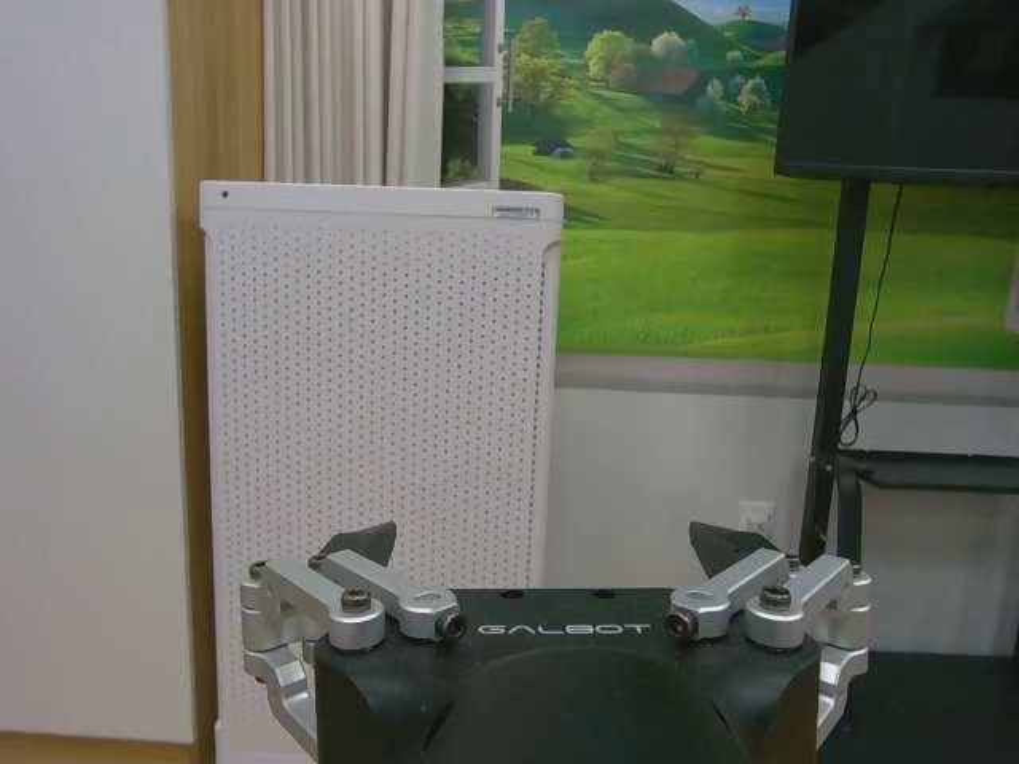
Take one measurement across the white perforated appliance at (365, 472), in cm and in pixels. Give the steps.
Physical span: about 55.2 cm
Edges: (212, 472), (546, 472)
Apparent span = 546 - 212 = 334 px
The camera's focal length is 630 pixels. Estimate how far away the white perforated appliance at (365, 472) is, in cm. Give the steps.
Depth = focal length * physical span / apparent span = 630 * 55.2 / 334 = 104.1 cm
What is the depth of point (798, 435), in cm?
149.2
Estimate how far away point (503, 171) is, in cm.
143.4
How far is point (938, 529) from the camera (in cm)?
150.9
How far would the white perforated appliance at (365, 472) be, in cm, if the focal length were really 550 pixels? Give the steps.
Depth = focal length * physical span / apparent span = 550 * 55.2 / 334 = 90.9 cm
